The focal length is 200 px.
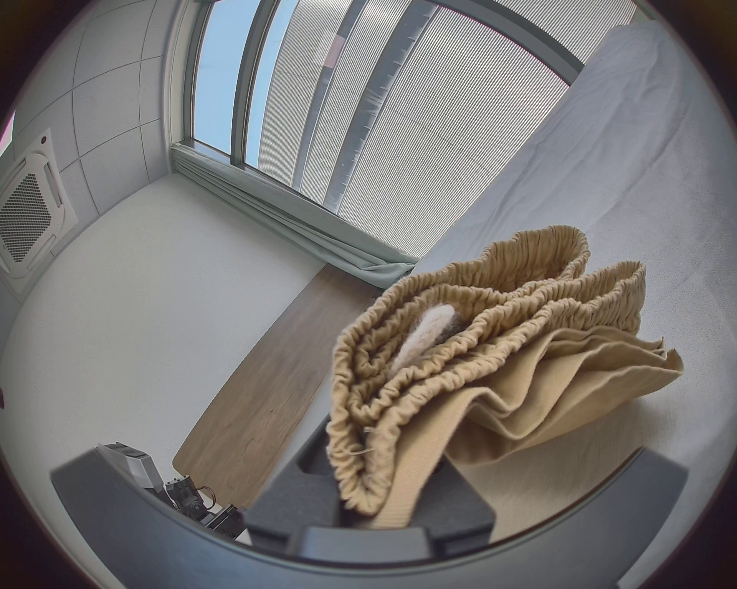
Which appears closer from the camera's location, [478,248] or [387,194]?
[478,248]

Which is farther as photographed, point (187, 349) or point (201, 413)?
point (187, 349)

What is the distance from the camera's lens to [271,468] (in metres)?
0.624

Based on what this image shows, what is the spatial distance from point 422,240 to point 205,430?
4.796 feet

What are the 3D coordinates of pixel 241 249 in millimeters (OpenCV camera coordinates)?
(-866, -315, 1210)

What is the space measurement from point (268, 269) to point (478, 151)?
1345 mm

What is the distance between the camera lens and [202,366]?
76.1cm

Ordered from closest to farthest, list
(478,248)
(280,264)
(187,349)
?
(478,248), (187,349), (280,264)

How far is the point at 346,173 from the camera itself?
102.2 cm

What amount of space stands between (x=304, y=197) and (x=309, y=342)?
0.926 m

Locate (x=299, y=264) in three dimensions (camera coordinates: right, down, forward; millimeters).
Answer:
(-470, -212, 1318)

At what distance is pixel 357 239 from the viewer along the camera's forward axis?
117.1cm

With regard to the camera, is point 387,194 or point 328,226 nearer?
point 387,194

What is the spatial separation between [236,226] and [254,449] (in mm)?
1436

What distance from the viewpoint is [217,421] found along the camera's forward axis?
0.651 meters

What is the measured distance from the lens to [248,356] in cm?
86.9

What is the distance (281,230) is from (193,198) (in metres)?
1.009

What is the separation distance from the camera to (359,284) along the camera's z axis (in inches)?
53.63

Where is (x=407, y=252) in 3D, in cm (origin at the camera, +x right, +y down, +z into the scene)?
(24.3, -26.2, 119.5)

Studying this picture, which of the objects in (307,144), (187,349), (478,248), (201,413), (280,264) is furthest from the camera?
(280,264)

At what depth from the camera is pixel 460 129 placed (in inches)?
26.80

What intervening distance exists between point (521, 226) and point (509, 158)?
64.9 cm

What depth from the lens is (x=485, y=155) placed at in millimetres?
709
